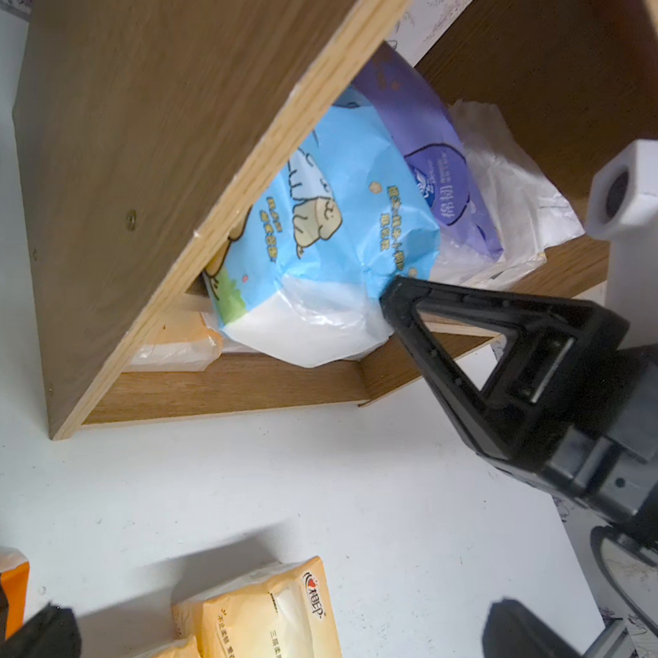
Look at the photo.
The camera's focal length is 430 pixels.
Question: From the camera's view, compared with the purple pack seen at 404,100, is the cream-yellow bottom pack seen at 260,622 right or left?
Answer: Left.

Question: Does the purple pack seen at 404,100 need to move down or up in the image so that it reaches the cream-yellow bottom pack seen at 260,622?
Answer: Down.

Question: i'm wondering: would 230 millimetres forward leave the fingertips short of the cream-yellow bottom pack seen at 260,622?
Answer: No.

